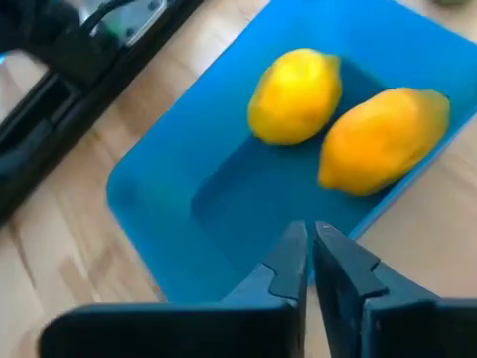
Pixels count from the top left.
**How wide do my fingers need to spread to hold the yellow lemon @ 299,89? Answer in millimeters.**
47 mm.

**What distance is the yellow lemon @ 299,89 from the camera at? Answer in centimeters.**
18.4 cm.

